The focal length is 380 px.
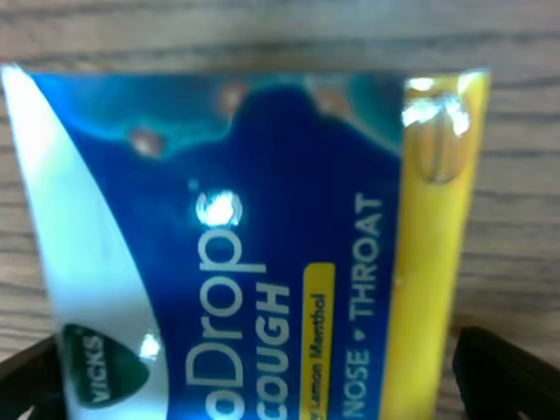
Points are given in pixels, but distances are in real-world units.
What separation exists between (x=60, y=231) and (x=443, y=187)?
0.07m

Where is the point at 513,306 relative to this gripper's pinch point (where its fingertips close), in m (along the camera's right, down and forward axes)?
(0.065, -0.009, 0.006)

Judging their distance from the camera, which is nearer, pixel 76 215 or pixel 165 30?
pixel 76 215

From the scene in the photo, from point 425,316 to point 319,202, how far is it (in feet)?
0.09

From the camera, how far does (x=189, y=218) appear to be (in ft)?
0.21

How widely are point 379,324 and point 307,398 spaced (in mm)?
20

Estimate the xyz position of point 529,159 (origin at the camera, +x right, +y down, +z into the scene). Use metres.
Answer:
(0.059, -0.012, 0.091)

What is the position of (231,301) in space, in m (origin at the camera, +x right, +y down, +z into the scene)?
(-0.009, 0.016, 0.067)

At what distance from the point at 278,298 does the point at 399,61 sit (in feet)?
0.20

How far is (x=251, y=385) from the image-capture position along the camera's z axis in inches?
2.78

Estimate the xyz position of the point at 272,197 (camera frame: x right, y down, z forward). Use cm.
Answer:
(-0.1, -0.2, 6.2)

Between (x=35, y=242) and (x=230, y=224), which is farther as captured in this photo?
(x=35, y=242)

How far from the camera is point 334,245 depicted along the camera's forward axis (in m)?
0.06

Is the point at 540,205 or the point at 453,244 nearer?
the point at 453,244

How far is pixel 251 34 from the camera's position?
8.6 centimetres

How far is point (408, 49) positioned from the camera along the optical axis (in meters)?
0.09

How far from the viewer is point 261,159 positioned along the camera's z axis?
61 millimetres

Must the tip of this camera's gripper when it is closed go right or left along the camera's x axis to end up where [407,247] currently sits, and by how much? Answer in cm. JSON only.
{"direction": "right", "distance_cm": 2.4}

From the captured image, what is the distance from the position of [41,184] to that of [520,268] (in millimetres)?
110

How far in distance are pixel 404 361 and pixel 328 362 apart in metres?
0.01

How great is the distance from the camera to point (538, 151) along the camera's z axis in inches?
3.56

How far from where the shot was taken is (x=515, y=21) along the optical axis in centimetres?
8.3

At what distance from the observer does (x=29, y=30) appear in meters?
0.09

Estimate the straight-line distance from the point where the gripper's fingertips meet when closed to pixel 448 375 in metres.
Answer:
0.05
